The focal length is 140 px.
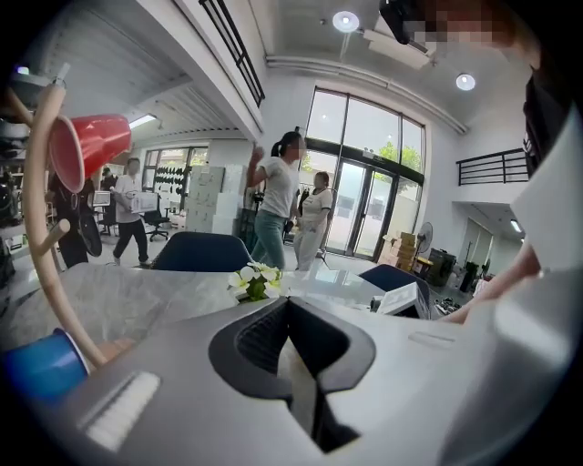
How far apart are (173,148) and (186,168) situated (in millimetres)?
1000

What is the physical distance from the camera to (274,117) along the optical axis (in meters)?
2.79

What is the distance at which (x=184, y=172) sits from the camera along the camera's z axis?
3396mm

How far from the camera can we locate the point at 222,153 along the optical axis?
3022mm

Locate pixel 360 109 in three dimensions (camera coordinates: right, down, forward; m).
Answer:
(2.020, -3.285, 2.777)

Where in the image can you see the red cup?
[86,151]

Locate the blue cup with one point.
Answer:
(37,373)

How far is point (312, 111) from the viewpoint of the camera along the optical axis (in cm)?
289.0

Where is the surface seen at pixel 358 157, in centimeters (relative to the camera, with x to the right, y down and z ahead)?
(179.5, -180.8, 297.0)

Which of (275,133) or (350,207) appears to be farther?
(350,207)

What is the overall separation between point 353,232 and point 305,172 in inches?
76.72

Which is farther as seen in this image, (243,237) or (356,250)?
(356,250)

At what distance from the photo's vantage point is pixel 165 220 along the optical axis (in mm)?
2616

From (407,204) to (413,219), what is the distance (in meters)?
0.49

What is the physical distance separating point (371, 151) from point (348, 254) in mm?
2775

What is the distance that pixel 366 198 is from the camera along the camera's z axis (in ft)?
10.38

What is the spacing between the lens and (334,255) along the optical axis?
3342mm

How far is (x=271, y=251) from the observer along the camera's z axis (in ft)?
3.63

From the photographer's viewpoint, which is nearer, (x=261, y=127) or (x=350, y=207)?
(x=261, y=127)
